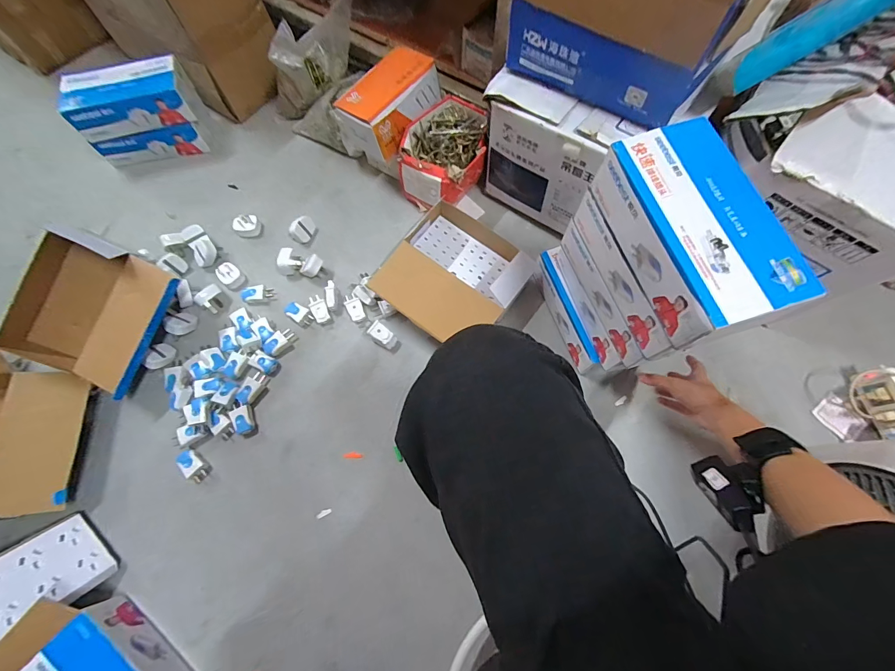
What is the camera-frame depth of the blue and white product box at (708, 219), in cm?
40.0
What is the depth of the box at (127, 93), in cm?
77.1
